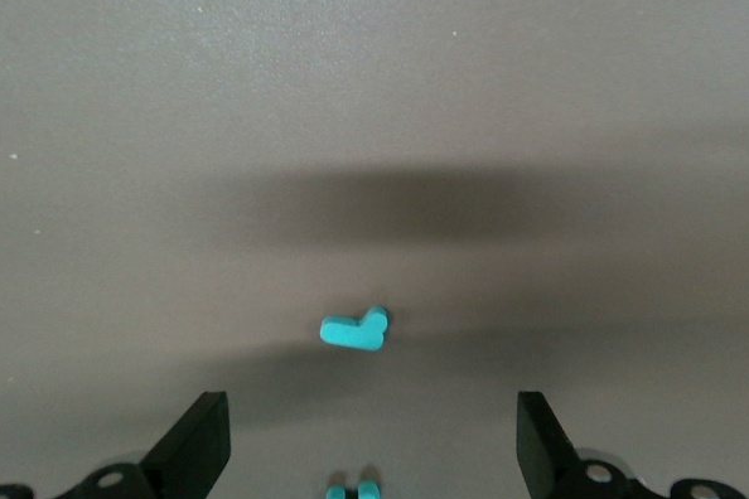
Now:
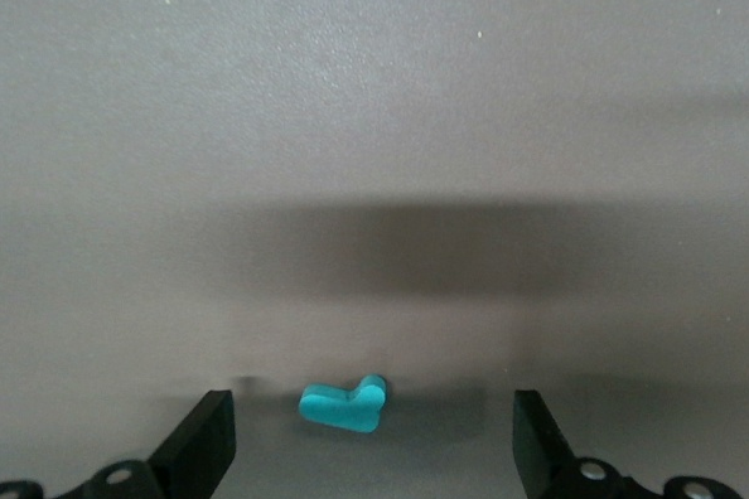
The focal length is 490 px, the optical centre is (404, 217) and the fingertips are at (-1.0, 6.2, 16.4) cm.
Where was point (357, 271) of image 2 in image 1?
[362, 226]
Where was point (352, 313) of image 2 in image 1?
[356, 259]
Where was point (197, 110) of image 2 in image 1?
[227, 98]
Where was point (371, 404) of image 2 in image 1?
[377, 329]
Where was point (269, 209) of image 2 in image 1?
[289, 177]
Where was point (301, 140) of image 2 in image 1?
[314, 121]
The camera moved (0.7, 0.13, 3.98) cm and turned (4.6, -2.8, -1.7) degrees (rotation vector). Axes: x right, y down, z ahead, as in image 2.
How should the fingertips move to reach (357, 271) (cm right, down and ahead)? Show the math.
In image 1: (362, 226)
Lens distortion: small
Without the rotation = (362, 226) rotated by (-4.6, 2.8, 1.7) degrees = (385, 265)
Shift in x = 385 - 357 = 28 px
Pixels from centre = 385 - 404 = -19 px
Depth = (focal length * move right - pixels from centre * move ahead) / shift = (490 * 0.7 - (-19) * 3.98) / 28 = (343 - (-75.62)) / 28 = 418.62 / 28 = 15.0 cm
Right of the camera = (x - centre x) * depth / focal length = (357 - 404) * 15.0 / 490 = -1.4 cm
Down from the camera = (y - centre y) * depth / focal length = (271 - 217) * 15.0 / 490 = 1.7 cm
From the fingertips = (right, down, depth) - fingertips = (-1.4, 1.7, 15.0) - (-1.0, 6.2, 16.4) = (-0.4, -4.5, -1.4) cm
Would closing now pinch that exact spot? no
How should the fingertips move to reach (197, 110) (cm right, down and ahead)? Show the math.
In image 1: (227, 98)
Lens distortion: small
Without the rotation = (227, 98) rotated by (-4.6, 2.8, 1.7) degrees = (259, 136)
Shift in x = 259 - 197 = 62 px
Pixels from centre = 259 - 404 = -145 px
Depth = (focal length * move right - pixels from centre * move ahead) / shift = (490 * 0.7 - (-145) * 3.98) / 62 = (343 - (-577.1)) / 62 = 920.1 / 62 = 14.8 cm
Right of the camera = (x - centre x) * depth / focal length = (197 - 404) * 14.8 / 490 = -6.3 cm
Down from the camera = (y - centre y) * depth / focal length = (110 - 217) * 14.8 / 490 = -3.2 cm
From the fingertips = (right, down, depth) - fingertips = (-6.3, -3.2, 14.8) - (-1.0, 6.2, 16.4) = (-5.3, -9.4, -1.6) cm
Would closing now pinch that exact spot? no
